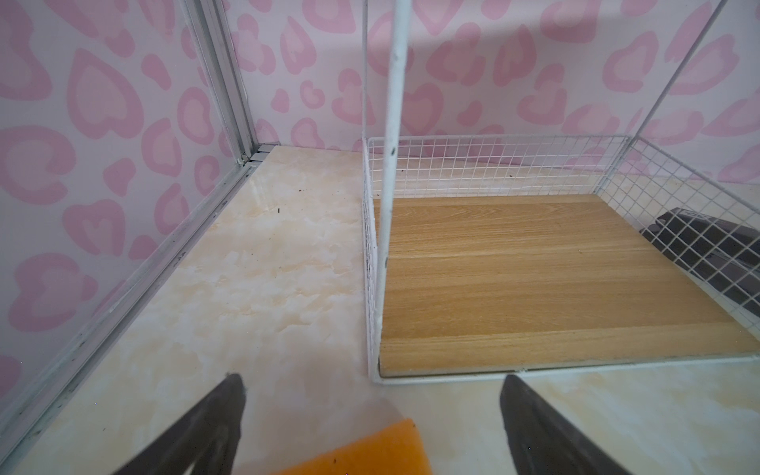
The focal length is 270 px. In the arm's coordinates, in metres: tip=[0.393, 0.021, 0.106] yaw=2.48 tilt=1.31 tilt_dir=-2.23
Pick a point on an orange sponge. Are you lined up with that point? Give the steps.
Orange sponge: pixel (392, 452)
Going straight down, the gripper lands at: (365, 449)
Offset right in the image ≈ 0.015 m
Offset up in the image ≈ -0.001 m
Image right, in the arm's axes = (cos(yaw), sin(yaw)) = (cos(2.48), sin(2.48)) = (-0.789, 0.614)
Image up, in the arm's axes = (-sin(yaw), cos(yaw)) = (-0.614, -0.789)
Move = offset right × image right + offset up × image up = 0.015 × (-0.789, 0.614) + (-0.001) × (-0.614, -0.789) = (-0.011, 0.010) m
Goal = tip + move = (0.393, 0.021) + (-0.011, 0.010) = (0.382, 0.031) m
Length of the move = √((-0.011)² + 0.010²) = 0.015 m
Lined up (within 0.02 m)? 0.015 < 0.02, so yes
